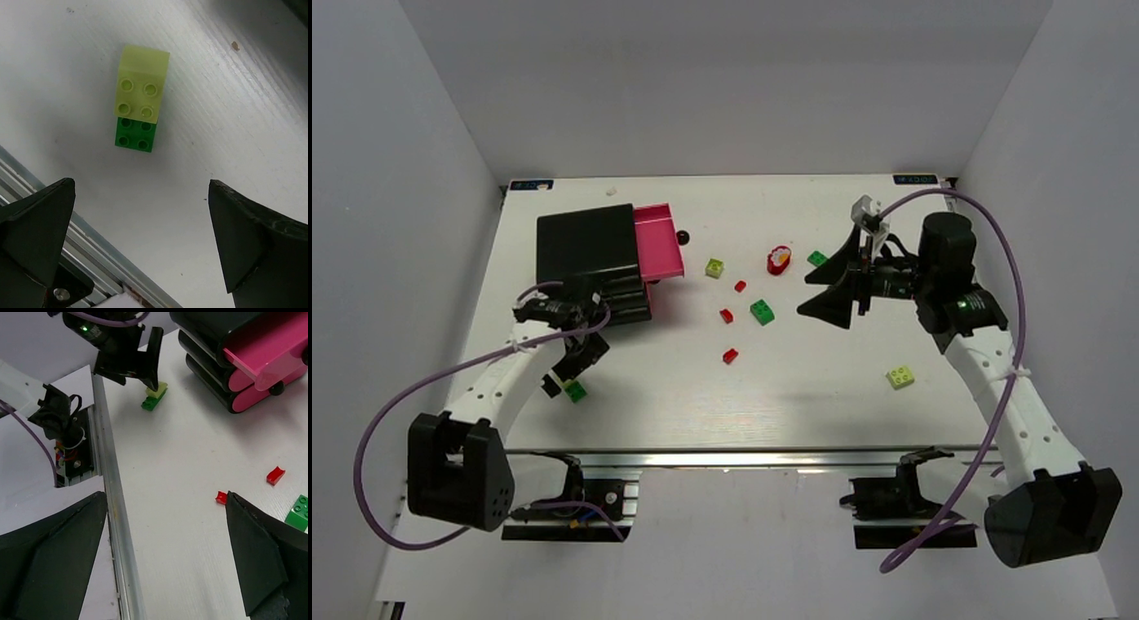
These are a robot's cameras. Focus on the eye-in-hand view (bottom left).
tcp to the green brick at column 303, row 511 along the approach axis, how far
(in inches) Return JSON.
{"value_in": 4.3}
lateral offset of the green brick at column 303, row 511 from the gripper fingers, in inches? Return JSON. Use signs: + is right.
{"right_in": 7.7}
